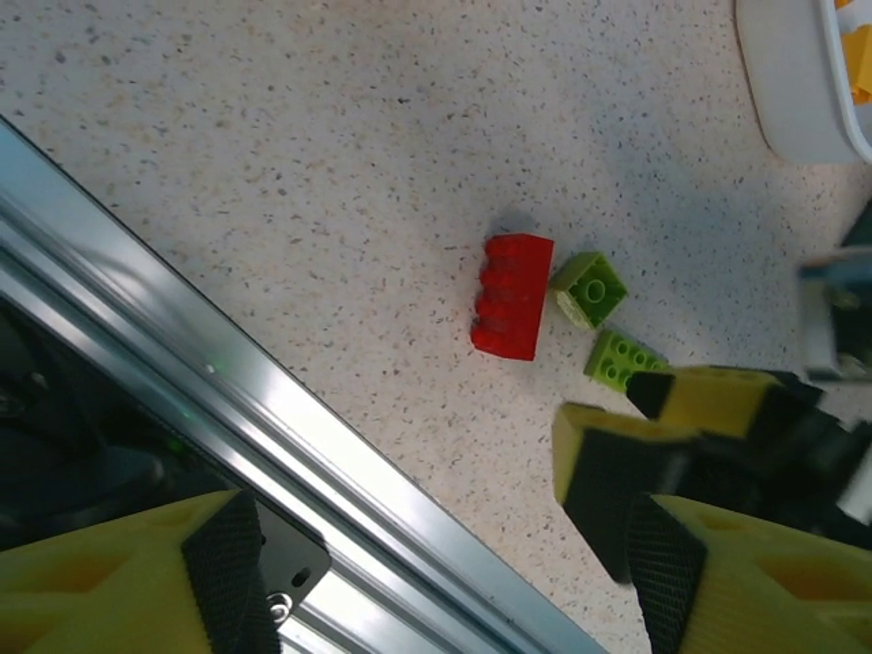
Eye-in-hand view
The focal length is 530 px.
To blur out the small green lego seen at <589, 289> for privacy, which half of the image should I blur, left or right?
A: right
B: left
A
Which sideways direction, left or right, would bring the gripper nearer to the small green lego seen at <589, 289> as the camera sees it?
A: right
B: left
A
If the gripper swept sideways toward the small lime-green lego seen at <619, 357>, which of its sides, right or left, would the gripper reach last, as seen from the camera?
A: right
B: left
A
